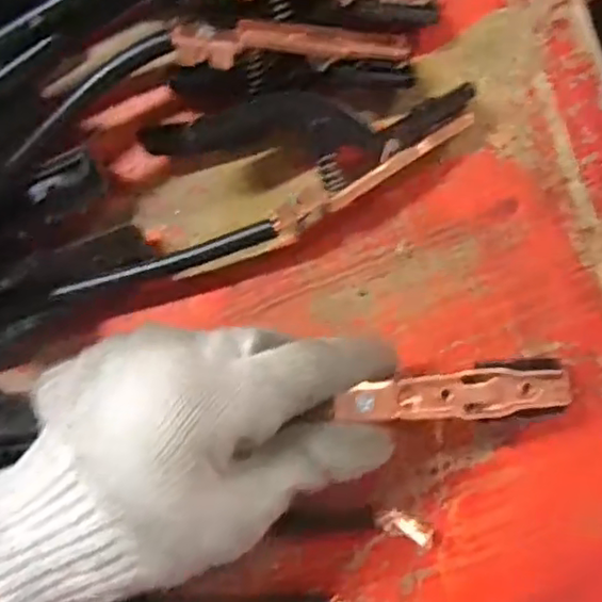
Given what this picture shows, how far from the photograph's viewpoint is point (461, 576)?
0.938ft

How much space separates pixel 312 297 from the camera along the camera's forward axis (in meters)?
0.296

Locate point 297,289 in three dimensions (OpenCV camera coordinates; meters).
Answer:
(-0.001, -0.006, 0.297)

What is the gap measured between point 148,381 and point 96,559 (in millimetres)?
54

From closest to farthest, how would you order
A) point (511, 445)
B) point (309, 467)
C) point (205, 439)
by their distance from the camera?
point (205, 439), point (309, 467), point (511, 445)

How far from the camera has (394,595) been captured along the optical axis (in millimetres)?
286

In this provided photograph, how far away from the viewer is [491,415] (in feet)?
0.840

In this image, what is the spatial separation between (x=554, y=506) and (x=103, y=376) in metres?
0.194

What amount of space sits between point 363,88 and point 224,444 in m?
0.173

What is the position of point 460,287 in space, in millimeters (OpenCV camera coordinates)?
(70, -6, 288)

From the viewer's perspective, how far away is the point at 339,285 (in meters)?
0.296

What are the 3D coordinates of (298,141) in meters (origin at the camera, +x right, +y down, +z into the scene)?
(0.000, -0.073, 0.298)

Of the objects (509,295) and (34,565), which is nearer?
(34,565)

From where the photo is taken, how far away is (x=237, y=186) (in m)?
0.303

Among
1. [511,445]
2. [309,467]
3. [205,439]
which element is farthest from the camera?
[511,445]

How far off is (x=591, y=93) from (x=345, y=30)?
0.112 m

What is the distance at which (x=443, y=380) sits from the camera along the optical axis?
0.248m

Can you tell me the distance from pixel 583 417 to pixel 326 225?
0.457 feet

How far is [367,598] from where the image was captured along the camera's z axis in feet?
0.944

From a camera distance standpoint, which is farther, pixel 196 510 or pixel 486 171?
pixel 486 171

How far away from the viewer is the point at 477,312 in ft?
0.941

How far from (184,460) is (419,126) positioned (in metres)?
0.163
